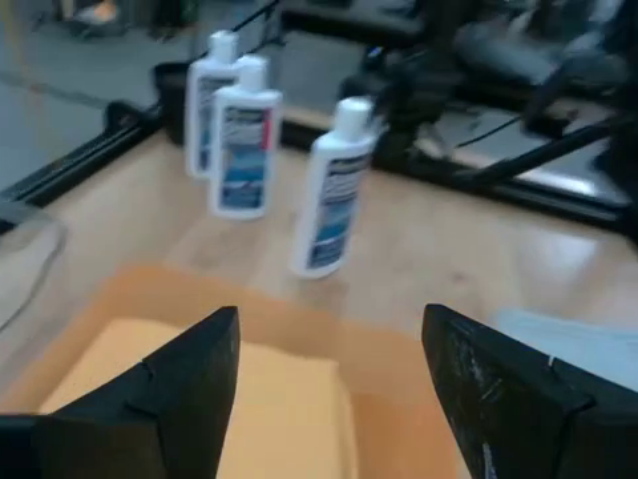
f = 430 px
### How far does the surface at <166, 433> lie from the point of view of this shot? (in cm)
5.9 cm

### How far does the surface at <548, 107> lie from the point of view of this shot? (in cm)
28.0 cm

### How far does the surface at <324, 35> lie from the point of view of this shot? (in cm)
102.6 cm

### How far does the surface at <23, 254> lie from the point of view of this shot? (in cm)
39.7 cm

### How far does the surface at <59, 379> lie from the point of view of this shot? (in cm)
26.2 cm

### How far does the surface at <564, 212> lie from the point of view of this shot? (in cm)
66.1 cm

